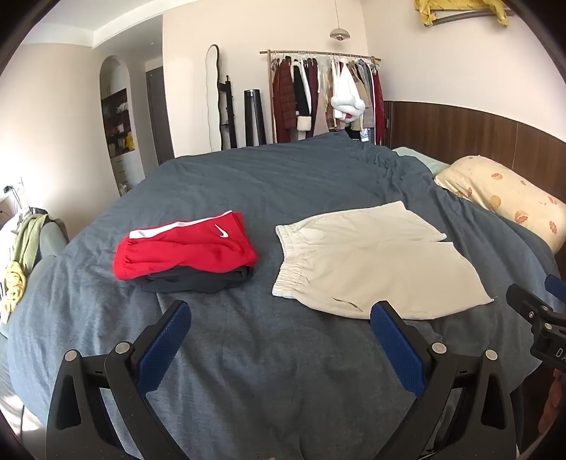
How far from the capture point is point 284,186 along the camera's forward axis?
0.80 metres

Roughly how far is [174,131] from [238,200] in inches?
71.65

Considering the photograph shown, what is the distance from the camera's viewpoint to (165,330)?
7.9cm

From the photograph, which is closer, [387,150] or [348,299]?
[348,299]

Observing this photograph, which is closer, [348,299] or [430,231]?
[348,299]

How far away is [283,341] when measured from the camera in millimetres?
271

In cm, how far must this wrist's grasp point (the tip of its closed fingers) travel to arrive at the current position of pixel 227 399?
16.3

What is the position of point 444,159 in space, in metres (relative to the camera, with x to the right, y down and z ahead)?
(1.035, -0.505, 1.005)

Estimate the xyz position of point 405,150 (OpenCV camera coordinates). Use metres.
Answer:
(0.829, -0.591, 1.172)

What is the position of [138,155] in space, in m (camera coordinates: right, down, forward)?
(-2.364, -1.396, 2.854)

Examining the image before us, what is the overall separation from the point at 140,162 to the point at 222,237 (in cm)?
357.5

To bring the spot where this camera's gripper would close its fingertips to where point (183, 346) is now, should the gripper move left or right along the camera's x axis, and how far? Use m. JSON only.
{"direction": "left", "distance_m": 0.126}

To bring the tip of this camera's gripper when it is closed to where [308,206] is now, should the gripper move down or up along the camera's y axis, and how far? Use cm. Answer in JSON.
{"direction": "up", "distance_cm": 13.4}

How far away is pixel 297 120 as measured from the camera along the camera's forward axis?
149.0cm

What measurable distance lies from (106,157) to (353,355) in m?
3.13

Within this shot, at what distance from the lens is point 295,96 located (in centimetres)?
140.9

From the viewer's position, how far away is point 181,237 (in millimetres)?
412

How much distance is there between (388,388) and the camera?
0.19 meters

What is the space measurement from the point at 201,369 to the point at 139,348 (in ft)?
0.63

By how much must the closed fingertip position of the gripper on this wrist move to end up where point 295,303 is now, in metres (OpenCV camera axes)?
(0.024, 0.066, 0.205)

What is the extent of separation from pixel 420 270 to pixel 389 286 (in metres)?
0.09

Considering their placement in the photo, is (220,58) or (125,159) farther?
(125,159)

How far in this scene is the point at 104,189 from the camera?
199.4cm

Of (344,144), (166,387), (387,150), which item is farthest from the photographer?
(344,144)

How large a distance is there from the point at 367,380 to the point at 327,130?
5.838 ft

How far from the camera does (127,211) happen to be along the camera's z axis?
74.7 cm

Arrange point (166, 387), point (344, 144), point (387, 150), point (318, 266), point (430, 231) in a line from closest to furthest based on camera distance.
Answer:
point (166, 387) < point (318, 266) < point (430, 231) < point (387, 150) < point (344, 144)
